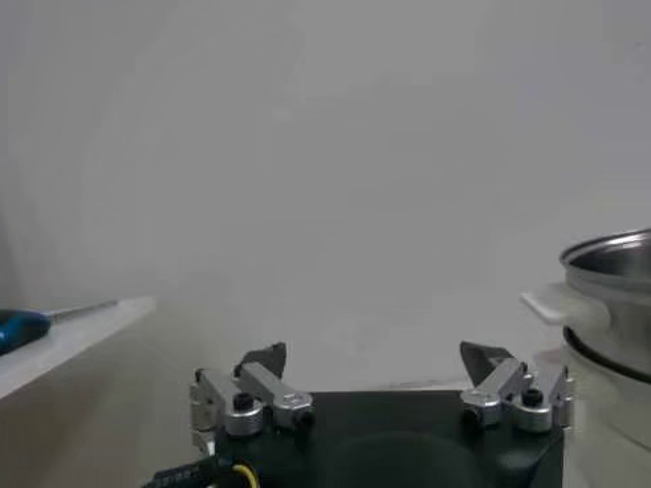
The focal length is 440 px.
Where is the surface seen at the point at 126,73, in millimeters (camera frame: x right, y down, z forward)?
(-293, -251, 661)

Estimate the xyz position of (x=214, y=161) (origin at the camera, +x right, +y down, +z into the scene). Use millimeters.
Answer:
(-165, -123, 662)

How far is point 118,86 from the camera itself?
66.4 centimetres

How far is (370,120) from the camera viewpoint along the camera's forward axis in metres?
0.635

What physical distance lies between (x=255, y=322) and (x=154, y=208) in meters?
0.232

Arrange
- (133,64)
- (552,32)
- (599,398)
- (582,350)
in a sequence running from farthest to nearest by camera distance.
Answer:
(133,64) > (552,32) > (582,350) > (599,398)

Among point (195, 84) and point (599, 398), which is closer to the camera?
point (599, 398)

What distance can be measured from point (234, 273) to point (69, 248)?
26.0cm

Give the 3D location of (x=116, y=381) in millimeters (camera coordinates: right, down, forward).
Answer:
(-333, 219, 710)

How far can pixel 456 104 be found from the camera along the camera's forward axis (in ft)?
2.037

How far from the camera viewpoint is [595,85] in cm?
59.8

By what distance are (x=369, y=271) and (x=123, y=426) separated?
47.0 centimetres

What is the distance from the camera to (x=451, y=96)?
621mm

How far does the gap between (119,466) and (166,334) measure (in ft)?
0.779

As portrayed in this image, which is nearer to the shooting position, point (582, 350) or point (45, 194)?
point (582, 350)

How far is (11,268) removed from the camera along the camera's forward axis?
0.708 metres

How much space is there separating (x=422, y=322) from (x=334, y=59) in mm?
412

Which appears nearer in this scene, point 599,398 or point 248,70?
point 599,398

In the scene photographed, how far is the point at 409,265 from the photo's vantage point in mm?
653

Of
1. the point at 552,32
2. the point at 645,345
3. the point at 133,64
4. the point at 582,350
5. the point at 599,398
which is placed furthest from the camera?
the point at 133,64

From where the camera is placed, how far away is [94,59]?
0.663 m

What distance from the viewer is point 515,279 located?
25.22 inches

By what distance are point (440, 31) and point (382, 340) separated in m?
0.462
